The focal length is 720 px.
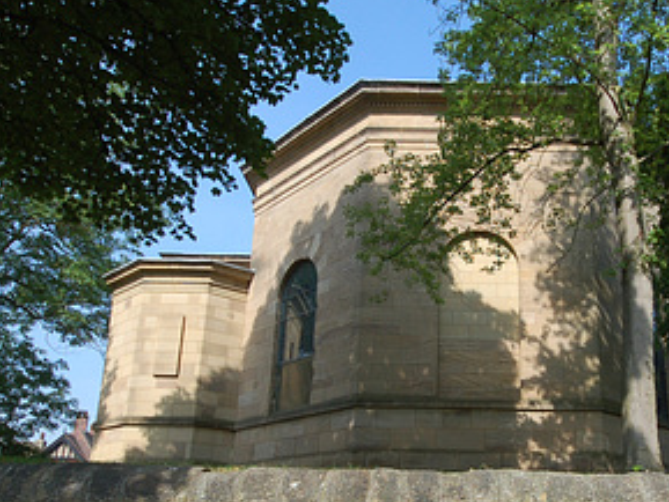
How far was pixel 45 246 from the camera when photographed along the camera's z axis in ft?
78.6

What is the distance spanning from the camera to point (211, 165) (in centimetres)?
1015

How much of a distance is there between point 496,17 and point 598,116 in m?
2.10

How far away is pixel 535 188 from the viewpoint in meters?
13.9

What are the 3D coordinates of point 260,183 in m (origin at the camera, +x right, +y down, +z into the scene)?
(-1.64, -1.51, 17.87)

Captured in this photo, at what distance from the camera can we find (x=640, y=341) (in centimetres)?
895

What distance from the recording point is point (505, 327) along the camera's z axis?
12.9m

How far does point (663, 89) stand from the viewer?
10137 millimetres

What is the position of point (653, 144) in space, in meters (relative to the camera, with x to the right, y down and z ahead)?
(4.48, -1.49, 9.75)

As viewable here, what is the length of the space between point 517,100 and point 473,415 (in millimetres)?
5400

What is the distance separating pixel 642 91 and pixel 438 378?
5971 millimetres

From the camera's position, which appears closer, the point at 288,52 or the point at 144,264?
the point at 288,52

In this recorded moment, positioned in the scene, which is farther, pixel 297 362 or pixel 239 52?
pixel 297 362

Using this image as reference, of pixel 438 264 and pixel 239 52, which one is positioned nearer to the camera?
pixel 239 52

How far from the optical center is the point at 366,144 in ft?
48.3

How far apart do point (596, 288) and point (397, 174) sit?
445 centimetres

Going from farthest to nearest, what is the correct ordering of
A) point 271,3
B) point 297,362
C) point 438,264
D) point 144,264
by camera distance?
point 144,264 → point 297,362 → point 438,264 → point 271,3

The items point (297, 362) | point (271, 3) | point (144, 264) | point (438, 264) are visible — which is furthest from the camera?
point (144, 264)

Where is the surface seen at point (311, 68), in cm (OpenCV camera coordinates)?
(-22, -227, 963)

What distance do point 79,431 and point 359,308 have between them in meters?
58.9

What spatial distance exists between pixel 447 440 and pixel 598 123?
19.1ft

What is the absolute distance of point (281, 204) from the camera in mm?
16934

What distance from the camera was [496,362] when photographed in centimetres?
1266
